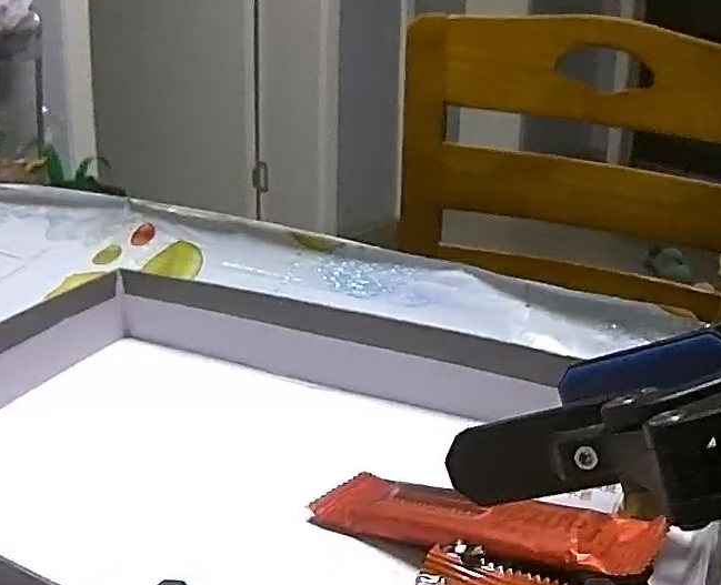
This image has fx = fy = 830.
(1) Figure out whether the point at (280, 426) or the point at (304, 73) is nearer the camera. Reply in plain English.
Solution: The point at (280, 426) is closer.
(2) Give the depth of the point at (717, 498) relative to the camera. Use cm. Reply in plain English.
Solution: It's 13.6 cm away.
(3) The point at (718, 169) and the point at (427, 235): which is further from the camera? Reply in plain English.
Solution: It's the point at (718, 169).
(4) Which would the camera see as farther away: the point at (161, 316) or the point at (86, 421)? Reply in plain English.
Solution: My answer is the point at (161, 316).
